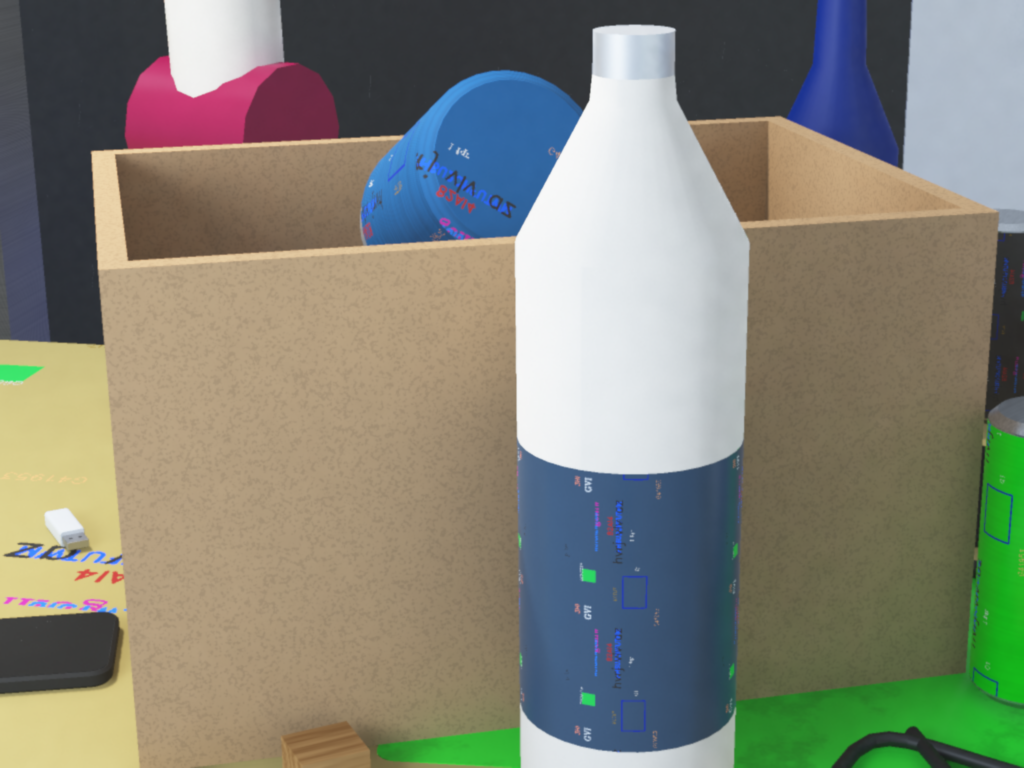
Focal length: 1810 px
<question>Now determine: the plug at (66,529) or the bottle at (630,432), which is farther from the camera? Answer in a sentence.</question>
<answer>The plug is the farther one.</answer>
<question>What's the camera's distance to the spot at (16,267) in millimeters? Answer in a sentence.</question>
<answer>The depth is 2176 millimeters.</answer>
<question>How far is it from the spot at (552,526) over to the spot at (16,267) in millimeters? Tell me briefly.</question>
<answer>About 1624 millimeters apart.</answer>
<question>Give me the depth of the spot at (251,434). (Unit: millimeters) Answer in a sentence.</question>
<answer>The spot at (251,434) sits about 733 millimeters away.</answer>
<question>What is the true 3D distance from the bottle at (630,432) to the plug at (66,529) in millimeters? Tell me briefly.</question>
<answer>~455 millimeters</answer>
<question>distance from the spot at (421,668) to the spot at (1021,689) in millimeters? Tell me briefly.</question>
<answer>Somewhere around 268 millimeters.</answer>
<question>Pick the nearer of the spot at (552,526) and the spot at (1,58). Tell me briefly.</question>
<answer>The spot at (552,526).</answer>
